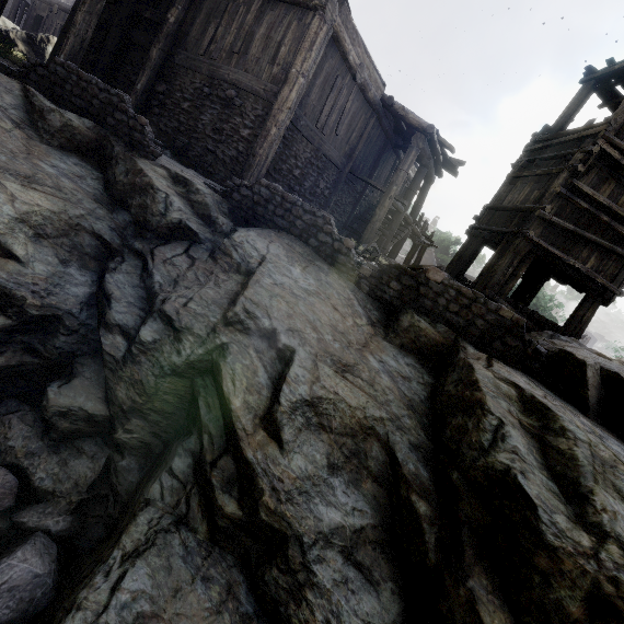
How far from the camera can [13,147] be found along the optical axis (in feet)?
17.8

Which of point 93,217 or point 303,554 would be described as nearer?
point 303,554

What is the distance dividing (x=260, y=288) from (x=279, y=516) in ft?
10.2

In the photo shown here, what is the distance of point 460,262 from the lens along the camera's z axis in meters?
13.3

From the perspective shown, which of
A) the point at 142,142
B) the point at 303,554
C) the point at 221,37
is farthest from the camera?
the point at 221,37

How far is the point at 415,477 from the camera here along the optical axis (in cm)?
452

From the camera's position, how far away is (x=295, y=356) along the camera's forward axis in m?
4.82

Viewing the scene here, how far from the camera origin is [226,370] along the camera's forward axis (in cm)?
473

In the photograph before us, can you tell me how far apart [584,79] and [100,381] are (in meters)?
17.0

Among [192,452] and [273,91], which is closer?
[192,452]

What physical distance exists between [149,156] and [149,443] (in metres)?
5.33

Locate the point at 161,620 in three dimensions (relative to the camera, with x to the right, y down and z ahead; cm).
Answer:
(-144, 295, 344)

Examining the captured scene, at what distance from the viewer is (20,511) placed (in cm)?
461

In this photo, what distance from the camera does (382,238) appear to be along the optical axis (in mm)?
14923

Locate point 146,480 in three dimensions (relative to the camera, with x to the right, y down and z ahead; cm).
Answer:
(-228, 230, 487)

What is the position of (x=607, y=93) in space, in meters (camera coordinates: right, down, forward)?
(10.27, -7.61, 12.01)

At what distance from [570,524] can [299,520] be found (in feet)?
8.70

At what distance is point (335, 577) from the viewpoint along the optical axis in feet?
12.7

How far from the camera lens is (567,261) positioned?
10.1 metres

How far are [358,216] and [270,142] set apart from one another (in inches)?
339

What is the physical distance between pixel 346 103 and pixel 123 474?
11777mm

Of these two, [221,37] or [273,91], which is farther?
[221,37]

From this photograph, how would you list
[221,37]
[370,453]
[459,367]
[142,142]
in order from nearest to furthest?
[370,453]
[459,367]
[142,142]
[221,37]
